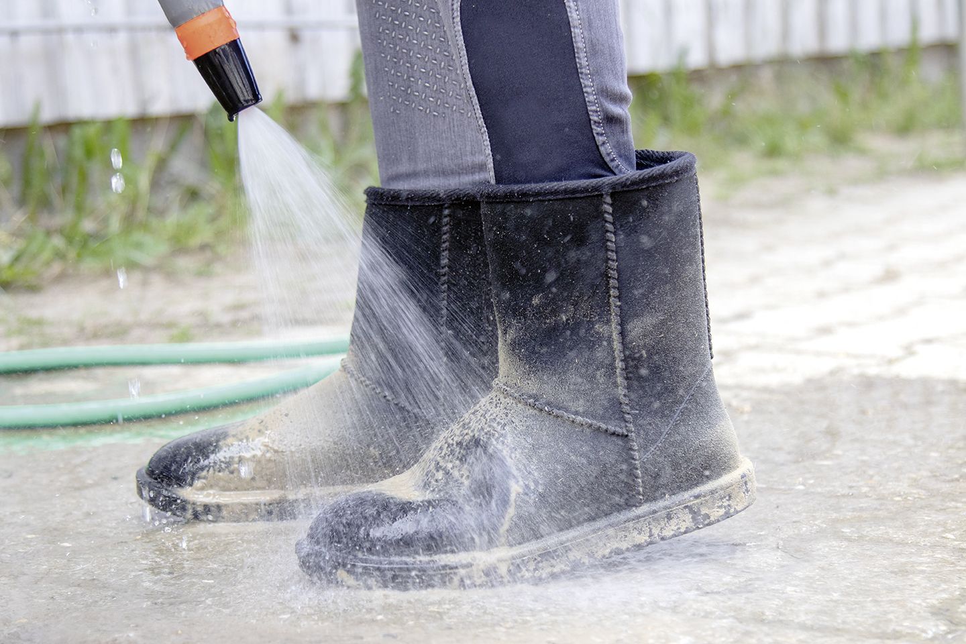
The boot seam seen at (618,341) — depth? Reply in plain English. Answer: That's 1.030 metres.
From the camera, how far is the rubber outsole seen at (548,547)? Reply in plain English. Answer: About 1.023 metres from the camera.
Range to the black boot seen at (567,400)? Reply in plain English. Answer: Depth: 1.038 metres.
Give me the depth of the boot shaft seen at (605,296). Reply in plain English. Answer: 1.026 metres or so.
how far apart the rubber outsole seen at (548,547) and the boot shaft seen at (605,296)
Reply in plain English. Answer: Close to 0.154 metres.
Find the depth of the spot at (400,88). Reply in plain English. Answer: Its depth is about 1.136 metres.
